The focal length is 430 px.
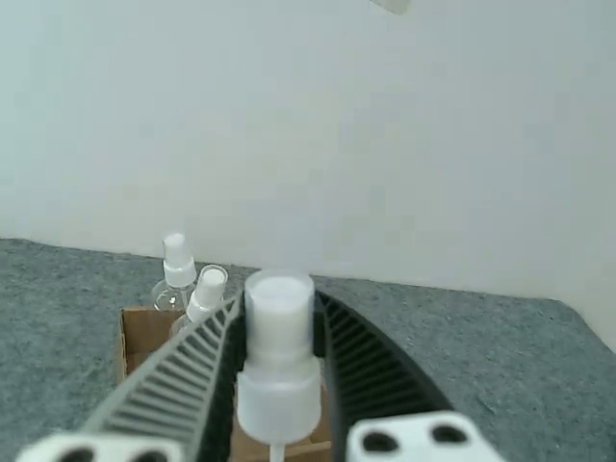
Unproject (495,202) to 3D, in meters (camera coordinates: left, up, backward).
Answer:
(-0.276, 0.044, -0.639)

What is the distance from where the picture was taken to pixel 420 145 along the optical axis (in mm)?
554

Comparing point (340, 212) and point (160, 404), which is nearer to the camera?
point (160, 404)

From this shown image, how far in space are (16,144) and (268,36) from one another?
27.4 centimetres

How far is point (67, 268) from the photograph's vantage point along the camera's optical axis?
47.4cm

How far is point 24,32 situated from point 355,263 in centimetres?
46.5

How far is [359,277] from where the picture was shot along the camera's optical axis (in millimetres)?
652

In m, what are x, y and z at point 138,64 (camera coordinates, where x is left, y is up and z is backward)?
(0.165, 0.164, -0.425)

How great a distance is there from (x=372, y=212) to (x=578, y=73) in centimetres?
31.6

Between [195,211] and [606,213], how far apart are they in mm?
655

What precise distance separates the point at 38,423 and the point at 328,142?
0.390 m

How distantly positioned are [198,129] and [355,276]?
1.034ft

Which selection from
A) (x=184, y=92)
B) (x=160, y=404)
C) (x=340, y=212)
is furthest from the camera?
(x=340, y=212)

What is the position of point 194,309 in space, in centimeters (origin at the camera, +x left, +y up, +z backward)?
(7.8, -5.3, -30.1)

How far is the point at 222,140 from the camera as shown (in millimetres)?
485

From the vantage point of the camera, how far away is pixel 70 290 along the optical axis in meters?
0.447

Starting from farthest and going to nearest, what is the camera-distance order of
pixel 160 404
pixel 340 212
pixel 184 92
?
pixel 340 212 > pixel 184 92 > pixel 160 404

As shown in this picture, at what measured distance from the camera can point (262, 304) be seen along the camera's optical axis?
0.120 metres

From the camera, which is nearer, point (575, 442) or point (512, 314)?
point (575, 442)

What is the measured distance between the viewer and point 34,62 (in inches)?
15.81

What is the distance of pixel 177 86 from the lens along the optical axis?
44.4cm

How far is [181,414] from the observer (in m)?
0.080

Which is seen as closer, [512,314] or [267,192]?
[267,192]
